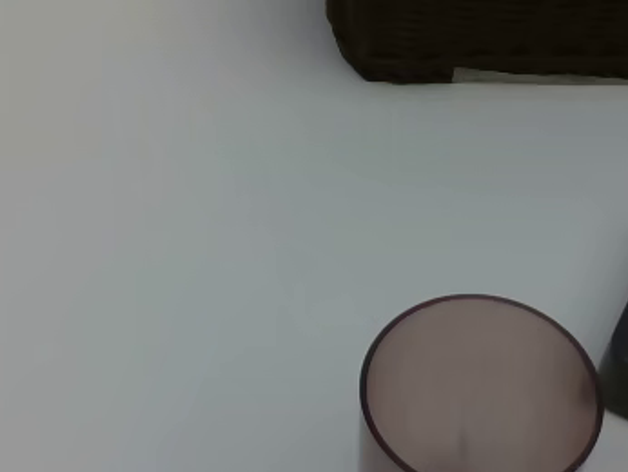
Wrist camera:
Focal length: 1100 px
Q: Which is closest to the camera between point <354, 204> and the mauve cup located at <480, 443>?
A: mauve cup located at <480, 443>
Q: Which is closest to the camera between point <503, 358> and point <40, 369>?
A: point <503, 358>
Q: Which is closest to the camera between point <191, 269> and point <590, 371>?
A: point <590, 371>
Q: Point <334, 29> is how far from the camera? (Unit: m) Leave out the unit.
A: 0.513
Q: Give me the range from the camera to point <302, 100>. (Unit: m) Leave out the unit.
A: 0.513
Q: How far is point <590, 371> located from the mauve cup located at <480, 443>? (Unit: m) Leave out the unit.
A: 0.069
